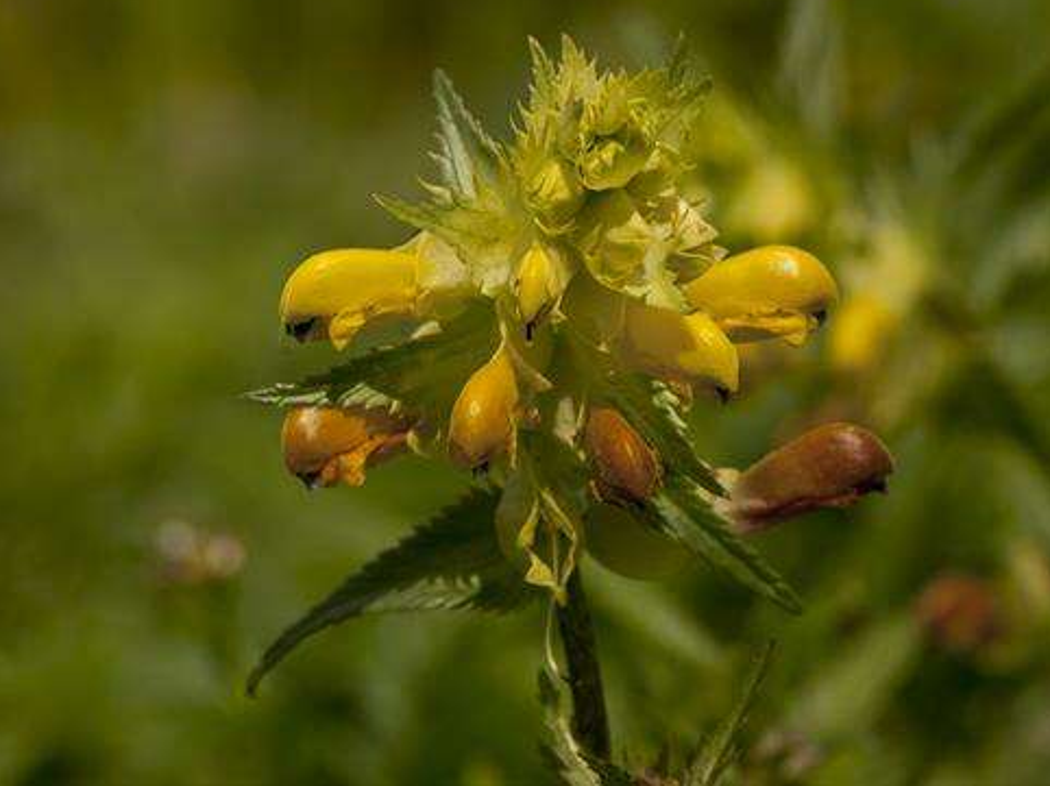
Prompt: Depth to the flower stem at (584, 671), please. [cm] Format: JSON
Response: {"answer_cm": 21.0}

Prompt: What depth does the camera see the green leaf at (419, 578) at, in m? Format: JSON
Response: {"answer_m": 0.210}

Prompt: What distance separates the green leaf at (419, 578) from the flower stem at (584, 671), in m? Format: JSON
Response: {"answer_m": 0.014}

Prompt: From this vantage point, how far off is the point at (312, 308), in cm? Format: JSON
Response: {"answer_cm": 21.2}

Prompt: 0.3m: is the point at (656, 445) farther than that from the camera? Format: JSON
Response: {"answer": false}

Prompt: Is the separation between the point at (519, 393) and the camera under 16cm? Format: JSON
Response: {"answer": false}

